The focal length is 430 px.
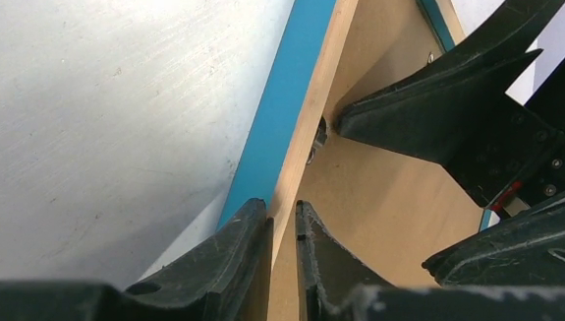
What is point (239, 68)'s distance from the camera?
15.6 centimetres

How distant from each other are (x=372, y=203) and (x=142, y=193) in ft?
0.504

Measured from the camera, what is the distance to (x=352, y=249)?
0.785ft

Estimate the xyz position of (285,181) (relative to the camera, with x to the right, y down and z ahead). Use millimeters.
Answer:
(1, 8, 157)

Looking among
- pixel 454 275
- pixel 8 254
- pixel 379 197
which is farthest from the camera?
pixel 379 197

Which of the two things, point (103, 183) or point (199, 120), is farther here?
point (199, 120)

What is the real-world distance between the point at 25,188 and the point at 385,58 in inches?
7.15

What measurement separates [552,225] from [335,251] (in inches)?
3.17

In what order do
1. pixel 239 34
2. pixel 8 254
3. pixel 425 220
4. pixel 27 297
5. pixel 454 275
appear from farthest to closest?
pixel 425 220
pixel 239 34
pixel 454 275
pixel 8 254
pixel 27 297

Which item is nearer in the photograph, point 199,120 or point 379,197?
point 199,120

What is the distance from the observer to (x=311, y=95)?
0.160 meters

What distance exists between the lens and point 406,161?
281 mm

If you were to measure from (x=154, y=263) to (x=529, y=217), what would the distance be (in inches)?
4.92

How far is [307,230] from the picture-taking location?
10.9cm

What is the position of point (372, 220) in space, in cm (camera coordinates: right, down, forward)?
(5.5, 3.6, 25.5)

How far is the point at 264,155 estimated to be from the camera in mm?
161

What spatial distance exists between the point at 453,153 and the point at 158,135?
0.158 m

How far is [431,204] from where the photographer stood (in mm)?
338

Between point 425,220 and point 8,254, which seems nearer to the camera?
point 8,254

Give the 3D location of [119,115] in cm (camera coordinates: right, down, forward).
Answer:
(-4.6, -1.3, 12.2)

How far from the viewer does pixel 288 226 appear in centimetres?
18.4

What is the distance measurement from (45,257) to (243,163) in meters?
0.074

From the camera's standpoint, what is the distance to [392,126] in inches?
7.74
